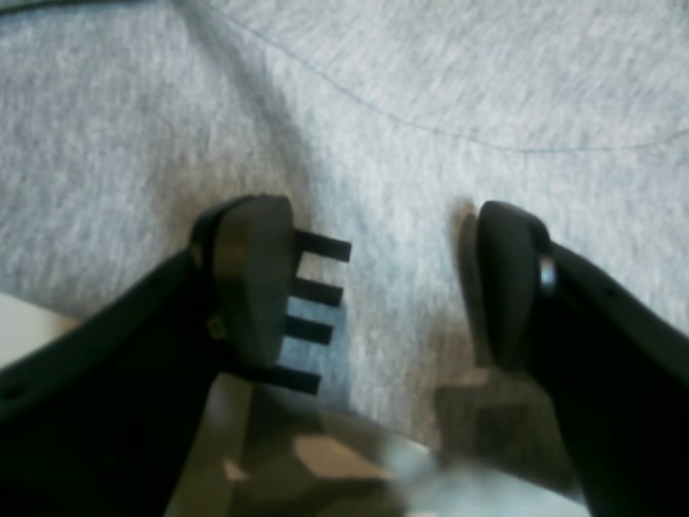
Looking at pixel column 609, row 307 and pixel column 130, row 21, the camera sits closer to pixel column 609, row 307.
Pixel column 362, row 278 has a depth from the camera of 10.3 cm.
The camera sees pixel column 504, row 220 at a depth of 9.0 cm.
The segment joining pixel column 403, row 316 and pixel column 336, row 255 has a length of 2.4 cm.
